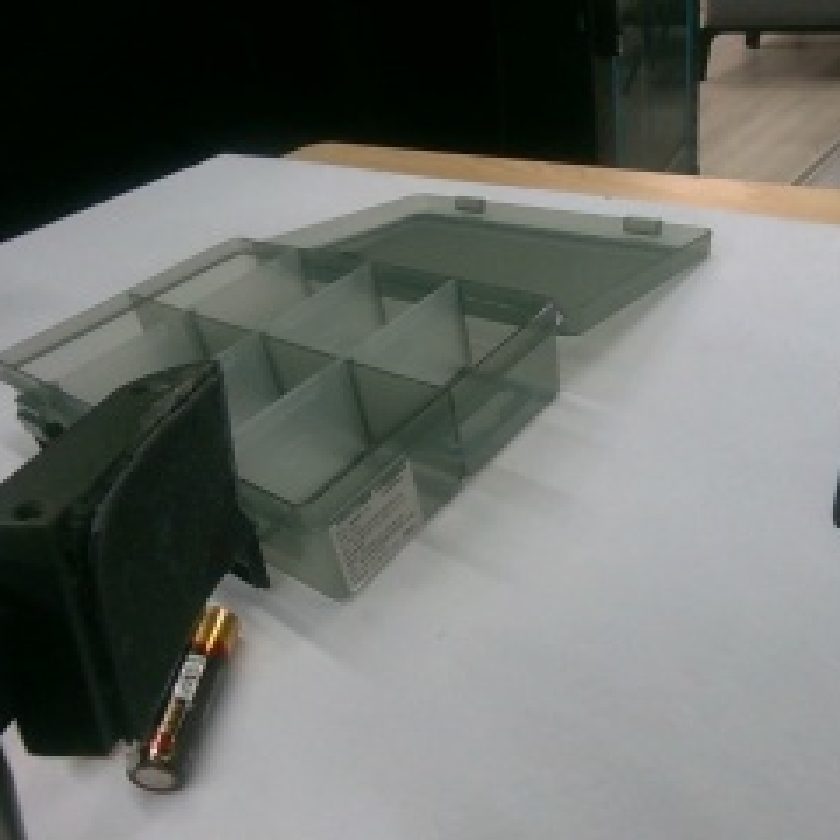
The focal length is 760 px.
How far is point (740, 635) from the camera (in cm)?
20.1
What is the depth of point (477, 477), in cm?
27.0
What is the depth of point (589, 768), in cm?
17.7
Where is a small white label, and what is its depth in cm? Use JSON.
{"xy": [372, 530], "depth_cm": 22.9}
